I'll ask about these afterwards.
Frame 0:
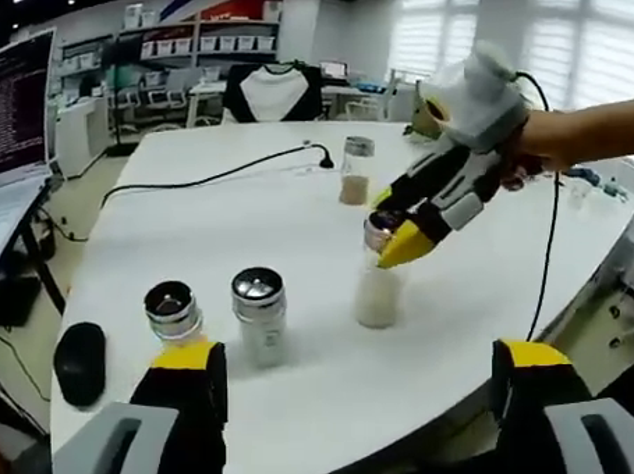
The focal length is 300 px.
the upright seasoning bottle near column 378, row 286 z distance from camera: 280 mm
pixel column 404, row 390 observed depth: 241 mm
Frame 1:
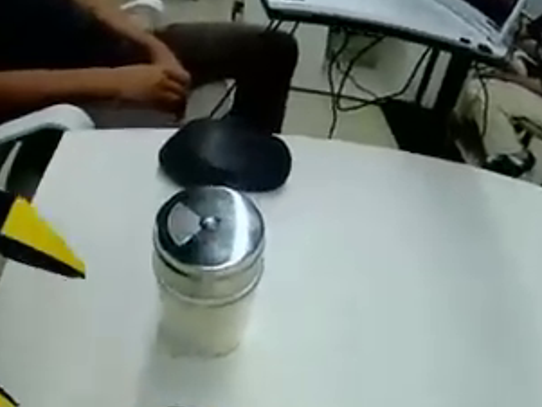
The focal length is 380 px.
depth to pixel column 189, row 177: 278 mm
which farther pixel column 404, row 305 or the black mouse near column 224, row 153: The black mouse near column 224, row 153
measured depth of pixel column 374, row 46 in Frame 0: 3991 mm
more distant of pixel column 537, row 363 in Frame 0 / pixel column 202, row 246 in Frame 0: Pixel column 202, row 246 in Frame 0
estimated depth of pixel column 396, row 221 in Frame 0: 269 mm
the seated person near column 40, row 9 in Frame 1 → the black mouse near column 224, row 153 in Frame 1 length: 627 mm
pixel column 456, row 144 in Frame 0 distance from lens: 241 mm
